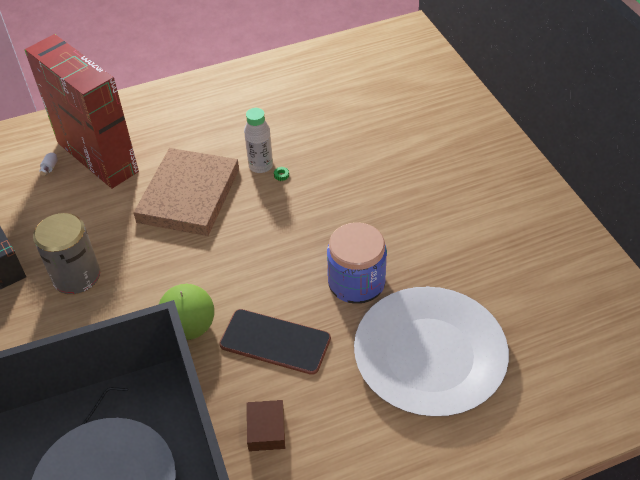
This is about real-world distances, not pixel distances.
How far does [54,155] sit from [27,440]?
21.17 inches

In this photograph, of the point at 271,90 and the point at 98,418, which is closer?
the point at 98,418

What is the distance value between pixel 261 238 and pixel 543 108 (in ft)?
1.699

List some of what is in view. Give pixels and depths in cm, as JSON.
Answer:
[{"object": "plate", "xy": [431, 351], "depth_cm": 118.9}, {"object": "bottle", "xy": [258, 141], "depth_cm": 138.4}]

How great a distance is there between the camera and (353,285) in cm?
121.2

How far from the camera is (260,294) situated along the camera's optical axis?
1.268 metres

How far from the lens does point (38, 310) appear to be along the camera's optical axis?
1260 millimetres

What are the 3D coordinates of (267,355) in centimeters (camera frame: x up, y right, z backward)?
(-16.3, -7.4, -118.7)

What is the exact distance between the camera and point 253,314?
1.234 meters

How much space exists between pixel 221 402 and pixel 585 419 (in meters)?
0.489

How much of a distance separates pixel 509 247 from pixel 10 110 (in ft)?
5.167

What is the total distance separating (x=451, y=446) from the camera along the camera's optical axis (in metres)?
1.097

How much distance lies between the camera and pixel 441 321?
1.222 meters

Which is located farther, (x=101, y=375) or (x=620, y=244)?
(x=620, y=244)

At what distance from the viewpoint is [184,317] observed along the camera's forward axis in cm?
116.6

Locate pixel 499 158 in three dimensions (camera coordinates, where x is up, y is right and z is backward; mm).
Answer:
(140, 309, -1446)

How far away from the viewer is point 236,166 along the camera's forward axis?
1.426m

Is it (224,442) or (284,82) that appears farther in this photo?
(284,82)
